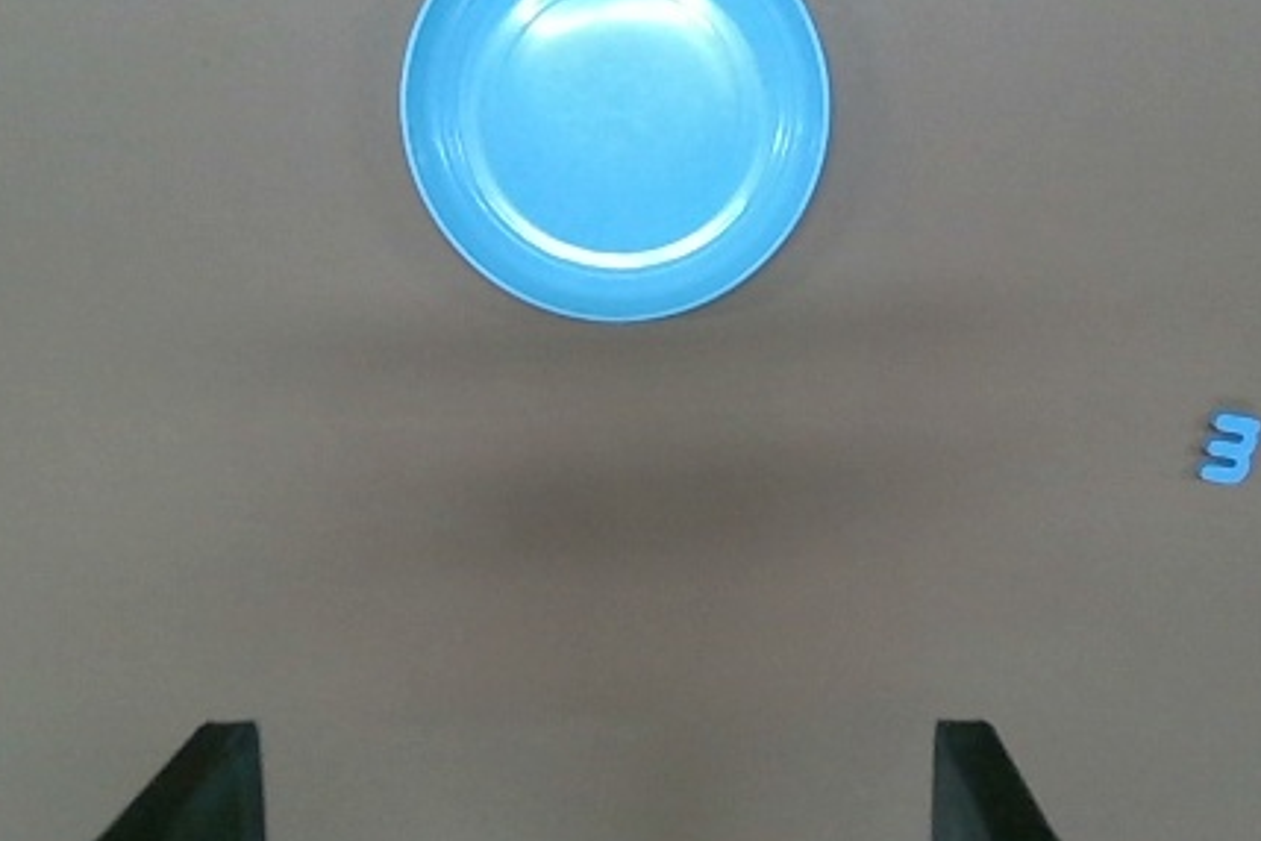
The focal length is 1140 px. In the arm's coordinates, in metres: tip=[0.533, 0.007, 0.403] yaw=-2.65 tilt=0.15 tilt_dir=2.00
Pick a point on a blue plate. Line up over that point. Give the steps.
Blue plate: pixel (615, 69)
Going straight down, the gripper lands at: (659, 246)
Offset right in the picture ~ -0.019 m
Offset up in the picture ~ 0.085 m
Picture right, in the arm's axes = (cos(yaw), sin(yaw)) = (cos(-2.65), sin(-2.65)) = (-0.882, -0.472)
Picture up, in the arm's axes = (-sin(yaw), cos(yaw)) = (0.472, -0.882)
Move = offset right * picture right + offset up * picture up = -0.019 * (-0.882, -0.472) + 0.085 * (0.472, -0.882) = (0.057, -0.066) m
New position = tip + move = (0.533, 0.007) + (0.057, -0.066) = (0.590, -0.059) m
Length of the move = sqrt(0.057**2 + (-0.066)**2) = 0.087 m
Lined up before moving (within 0.02 m)? 0.087 >= 0.02, so no
